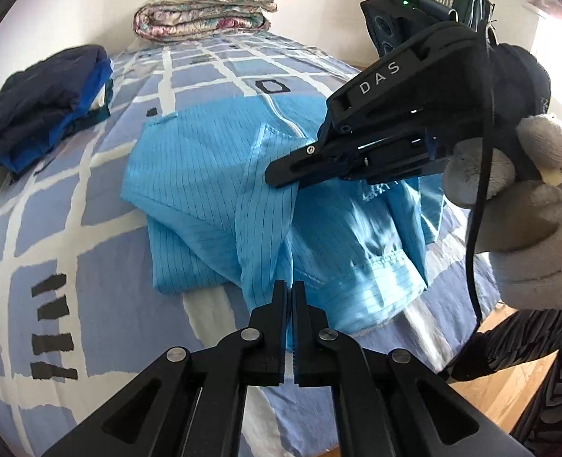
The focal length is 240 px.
Which is further off, the light blue pinstriped jacket at pixel (195, 185) or the surface at (458, 108)?
Answer:
The light blue pinstriped jacket at pixel (195, 185)
What depth does the camera see the surface at (322, 77) at?
Answer:
46.8 cm
Which one is less deep in the scene, the surface at (324, 38) or the surface at (130, 197)?
Answer:
The surface at (130, 197)
Does the surface at (236, 35) appear deeper in the image than the surface at (102, 288)? Write 1 for yes and 0 for no.
Answer:
1
Can you tell how far the surface at (208, 212) is from the camera?
Answer:
16.0 cm
Distance between the light blue pinstriped jacket at pixel (195, 185) and the surface at (130, 197) please
Answer:
6.0 cm
The surface at (102, 288) from the surface at (236, 35), distance?
Answer:
119.8 cm
